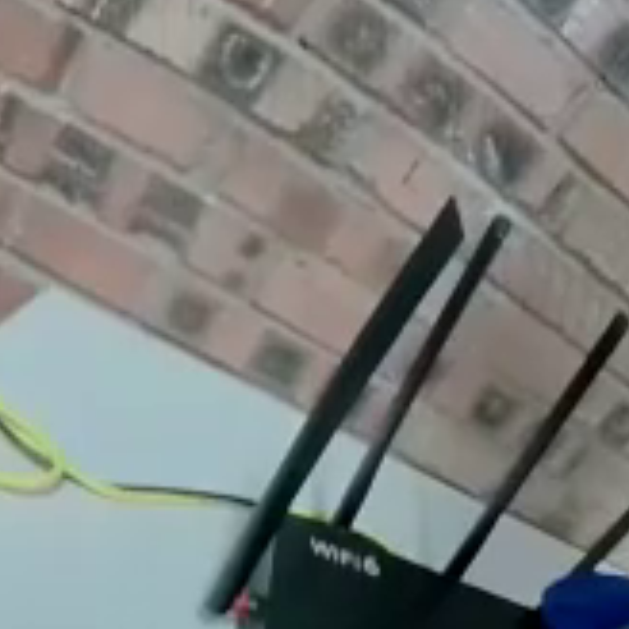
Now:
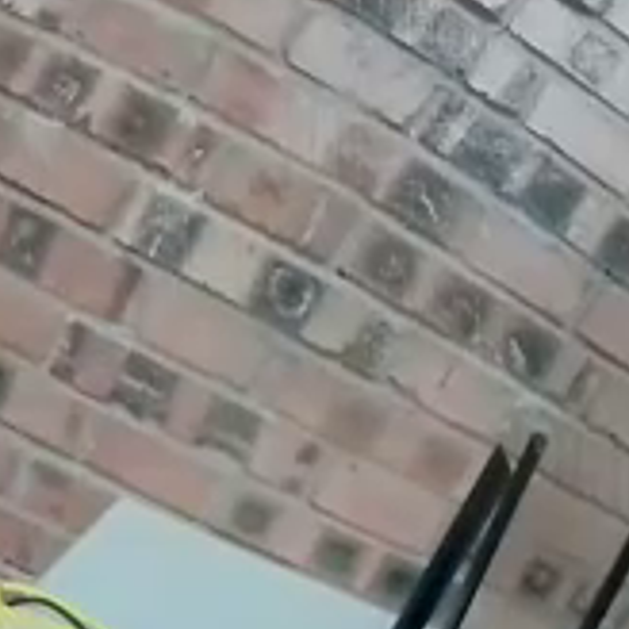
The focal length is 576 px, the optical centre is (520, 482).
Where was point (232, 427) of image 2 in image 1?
[170, 212]
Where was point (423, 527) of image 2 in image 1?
hidden
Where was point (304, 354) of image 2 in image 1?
[255, 132]
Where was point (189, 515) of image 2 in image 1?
[122, 310]
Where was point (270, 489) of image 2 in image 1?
[209, 283]
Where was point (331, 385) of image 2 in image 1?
[283, 169]
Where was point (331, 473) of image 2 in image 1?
[276, 269]
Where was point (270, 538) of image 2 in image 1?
[207, 339]
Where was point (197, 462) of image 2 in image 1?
[132, 250]
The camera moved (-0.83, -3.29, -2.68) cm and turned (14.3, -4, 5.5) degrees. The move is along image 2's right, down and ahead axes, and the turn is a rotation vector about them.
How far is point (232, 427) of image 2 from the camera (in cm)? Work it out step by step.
In image 1: (170, 212)
Lens distortion: too large to triangulate
Depth by eye: about 45.2 cm
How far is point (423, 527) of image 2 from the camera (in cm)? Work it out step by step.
In image 1: hidden, so can't triangulate
Depth by eye: about 52.4 cm
